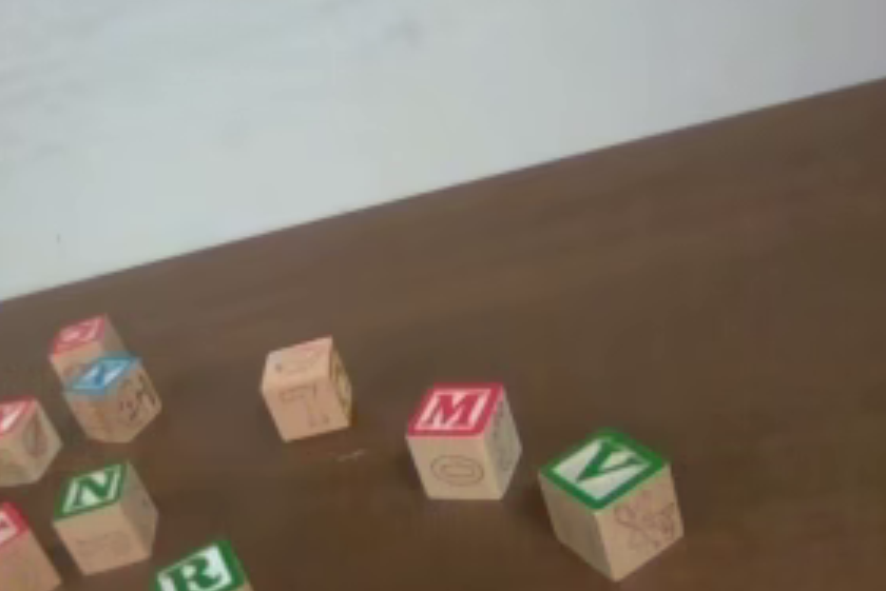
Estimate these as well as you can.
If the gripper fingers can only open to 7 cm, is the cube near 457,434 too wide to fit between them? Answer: nope
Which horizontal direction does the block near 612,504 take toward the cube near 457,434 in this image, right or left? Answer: left
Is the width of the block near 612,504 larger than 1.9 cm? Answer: yep
